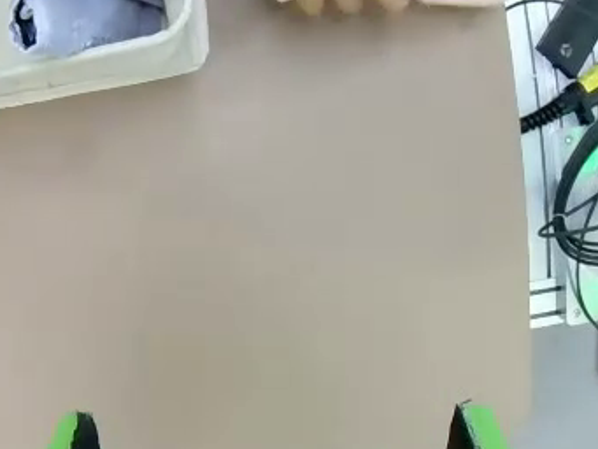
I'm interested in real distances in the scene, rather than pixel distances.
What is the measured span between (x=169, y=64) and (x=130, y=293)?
0.637 feet

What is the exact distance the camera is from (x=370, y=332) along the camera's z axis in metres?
0.555

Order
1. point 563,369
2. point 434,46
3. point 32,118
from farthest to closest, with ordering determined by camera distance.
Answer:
point 563,369 > point 434,46 > point 32,118

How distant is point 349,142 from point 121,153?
191mm

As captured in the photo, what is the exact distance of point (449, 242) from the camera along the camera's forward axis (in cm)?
55.6

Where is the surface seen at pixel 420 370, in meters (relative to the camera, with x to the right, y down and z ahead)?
(0.112, 0.133, 0.565)

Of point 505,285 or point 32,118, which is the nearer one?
point 32,118

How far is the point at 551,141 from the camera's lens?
70.6 centimetres

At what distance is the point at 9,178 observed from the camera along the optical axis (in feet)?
1.637

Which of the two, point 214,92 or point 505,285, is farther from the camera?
point 505,285

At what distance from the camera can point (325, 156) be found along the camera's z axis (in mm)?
533

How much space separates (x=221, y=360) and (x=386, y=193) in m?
0.203

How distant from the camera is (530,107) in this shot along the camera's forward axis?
2.317ft

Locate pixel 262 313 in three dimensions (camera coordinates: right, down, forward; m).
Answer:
(-0.031, 0.076, 0.540)

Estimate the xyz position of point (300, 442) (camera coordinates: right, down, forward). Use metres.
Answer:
(0.003, 0.199, 0.558)

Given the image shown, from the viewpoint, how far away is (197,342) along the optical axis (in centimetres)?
53.5

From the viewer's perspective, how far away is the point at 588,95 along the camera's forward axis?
0.680m

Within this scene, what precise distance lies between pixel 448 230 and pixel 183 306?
9.48 inches

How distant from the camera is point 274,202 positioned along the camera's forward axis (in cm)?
53.2

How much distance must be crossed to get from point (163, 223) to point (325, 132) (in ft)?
0.509

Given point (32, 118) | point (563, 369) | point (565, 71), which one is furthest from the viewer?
point (563, 369)

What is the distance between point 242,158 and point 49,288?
199 mm
